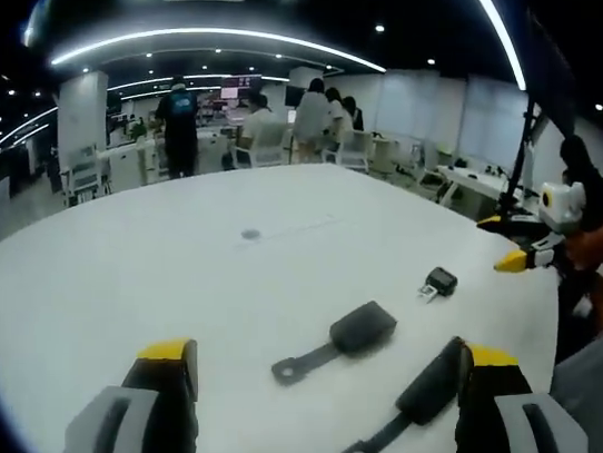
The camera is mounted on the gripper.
pixel (138,246) z-depth ... 39.4cm
viewer distance to pixel (314,278) ... 36.8cm
pixel (308,32) camera depth ... 323.0cm
depth at pixel (316,324) ... 28.3cm
range to pixel (257,258) ... 40.7cm
depth of pixel (147,377) ... 6.1cm
pixel (316,324) distance from pixel (257,258) ... 17.1cm
